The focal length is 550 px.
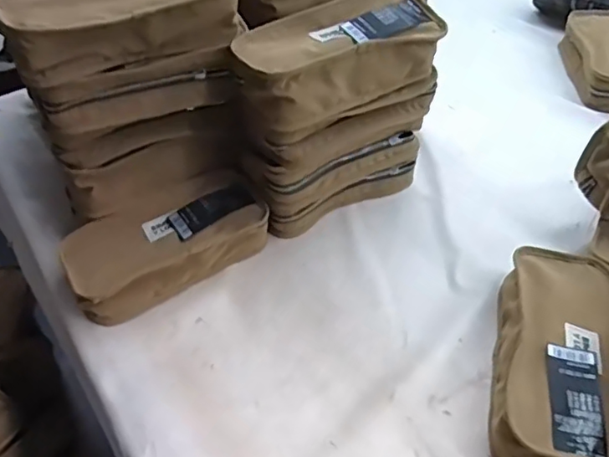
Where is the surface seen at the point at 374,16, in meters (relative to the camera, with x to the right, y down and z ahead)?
(0.063, -0.190, 0.496)

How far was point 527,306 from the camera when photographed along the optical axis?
1.477 feet

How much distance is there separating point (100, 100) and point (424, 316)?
0.34 m

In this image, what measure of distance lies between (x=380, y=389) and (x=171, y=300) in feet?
0.69

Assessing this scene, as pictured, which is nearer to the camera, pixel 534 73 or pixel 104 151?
pixel 104 151

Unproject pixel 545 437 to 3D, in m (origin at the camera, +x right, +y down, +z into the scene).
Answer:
(0.164, 0.142, 0.378)

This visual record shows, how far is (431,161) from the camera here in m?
0.66

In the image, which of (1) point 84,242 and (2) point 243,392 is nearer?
(2) point 243,392

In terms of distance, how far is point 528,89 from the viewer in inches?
30.47

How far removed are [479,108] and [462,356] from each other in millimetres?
392

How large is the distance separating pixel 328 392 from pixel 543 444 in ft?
0.53

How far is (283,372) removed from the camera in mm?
472

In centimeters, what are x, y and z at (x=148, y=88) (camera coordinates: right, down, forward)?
(-13.7, -12.3, 48.5)

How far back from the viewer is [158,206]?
555mm

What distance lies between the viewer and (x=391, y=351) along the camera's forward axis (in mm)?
478

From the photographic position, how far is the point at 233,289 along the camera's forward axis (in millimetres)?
538

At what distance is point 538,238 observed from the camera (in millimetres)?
578

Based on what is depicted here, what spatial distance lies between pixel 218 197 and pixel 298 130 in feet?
0.42

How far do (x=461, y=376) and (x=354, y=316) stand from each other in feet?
0.35

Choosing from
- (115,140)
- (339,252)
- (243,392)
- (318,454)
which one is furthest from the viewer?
(339,252)

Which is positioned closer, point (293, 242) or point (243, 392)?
point (243, 392)

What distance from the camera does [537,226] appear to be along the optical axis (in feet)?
1.93

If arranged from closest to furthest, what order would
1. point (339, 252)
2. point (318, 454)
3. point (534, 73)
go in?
point (318, 454) < point (339, 252) < point (534, 73)
